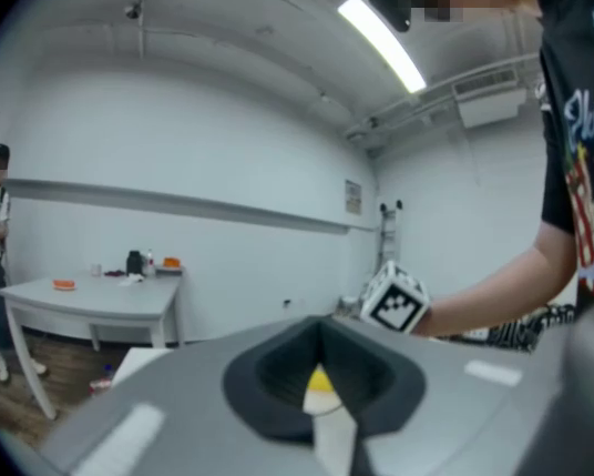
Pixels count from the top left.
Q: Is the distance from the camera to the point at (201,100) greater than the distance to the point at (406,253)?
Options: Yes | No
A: No
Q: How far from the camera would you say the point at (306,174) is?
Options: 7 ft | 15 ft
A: 7 ft
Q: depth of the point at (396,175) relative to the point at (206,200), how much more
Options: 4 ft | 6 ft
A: 4 ft
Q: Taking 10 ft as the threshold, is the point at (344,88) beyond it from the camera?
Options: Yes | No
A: No
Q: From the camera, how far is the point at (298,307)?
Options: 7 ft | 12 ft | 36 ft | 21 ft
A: 7 ft
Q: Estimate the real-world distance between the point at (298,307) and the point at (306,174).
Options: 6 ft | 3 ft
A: 6 ft
